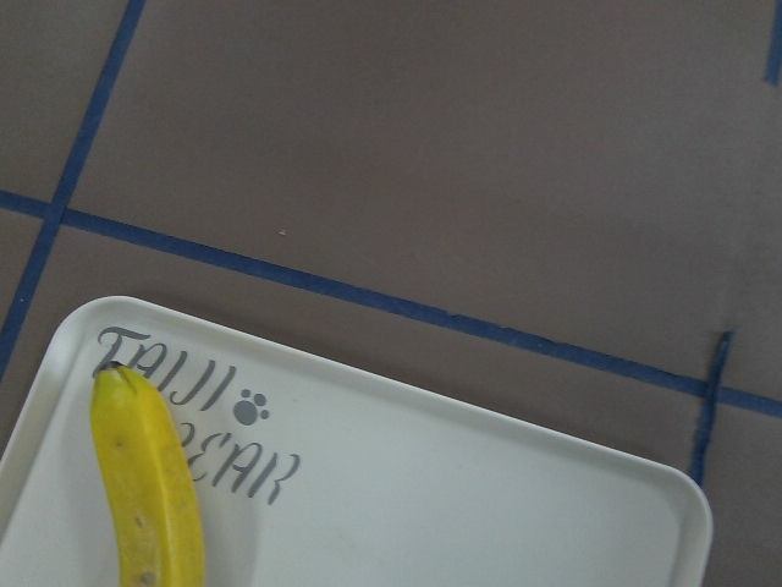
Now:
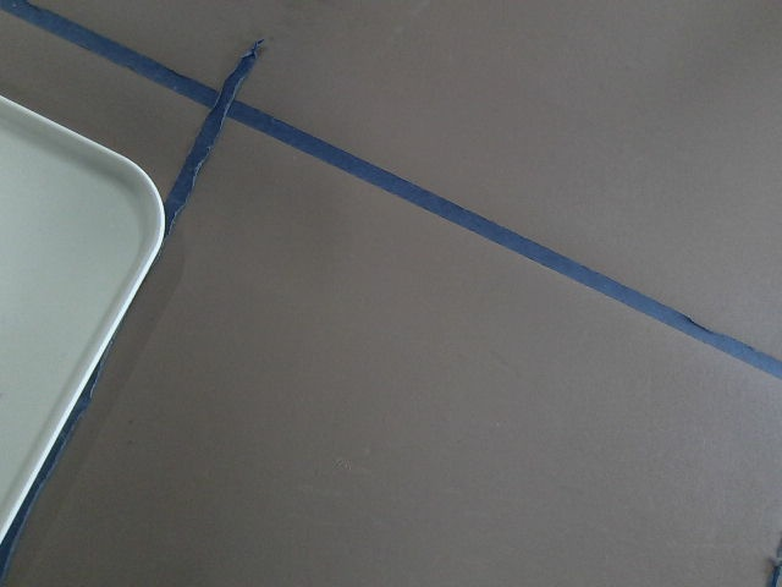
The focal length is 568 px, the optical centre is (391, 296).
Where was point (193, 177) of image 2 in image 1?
[704, 463]
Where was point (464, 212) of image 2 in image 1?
out of view
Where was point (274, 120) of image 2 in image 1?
[755, 397]
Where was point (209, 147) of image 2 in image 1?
[710, 433]
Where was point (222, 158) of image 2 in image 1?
[723, 440]
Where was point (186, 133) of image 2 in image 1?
[690, 425]
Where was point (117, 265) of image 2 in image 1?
[670, 557]
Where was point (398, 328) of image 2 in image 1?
out of view
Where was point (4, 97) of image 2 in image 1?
[548, 424]
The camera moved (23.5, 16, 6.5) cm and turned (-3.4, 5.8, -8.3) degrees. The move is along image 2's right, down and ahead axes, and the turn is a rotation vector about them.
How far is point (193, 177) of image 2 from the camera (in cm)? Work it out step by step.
In image 1: (704, 463)
Lens distortion: small
Without the rotation = (704, 463) rotated by (3.4, -5.8, 8.3) degrees = (606, 457)
Parallax in x = 606 − 193 = 413 px
Pixels from centre = 606 − 391 = 215 px
Depth = (focal length × move right − pixels from centre × move ahead) ÷ parallax = (568 × 23.5 − 215 × 6.5) ÷ 413 = (13348 − 1397.5) ÷ 413 = 11950.5 ÷ 413 = 28.9 cm
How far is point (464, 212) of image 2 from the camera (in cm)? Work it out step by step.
In image 1: out of view, so can't triangulate
Estimated depth ≈ 31.6 cm
